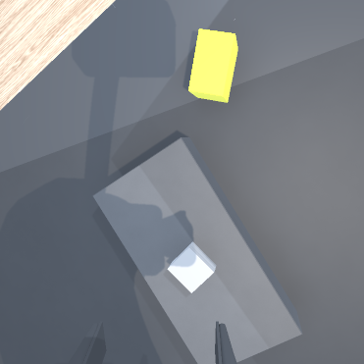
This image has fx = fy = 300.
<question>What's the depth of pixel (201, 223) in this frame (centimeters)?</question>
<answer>Its depth is about 27.4cm.</answer>
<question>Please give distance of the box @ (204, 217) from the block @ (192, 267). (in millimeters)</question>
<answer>Around 46mm.</answer>
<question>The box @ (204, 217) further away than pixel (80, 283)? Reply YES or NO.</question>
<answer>NO</answer>
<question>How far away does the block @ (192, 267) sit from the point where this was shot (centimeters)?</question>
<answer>About 26.5cm.</answer>
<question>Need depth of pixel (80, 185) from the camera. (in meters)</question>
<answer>It's roughly 0.342m from the lens.</answer>
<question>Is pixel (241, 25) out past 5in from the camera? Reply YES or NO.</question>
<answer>YES</answer>
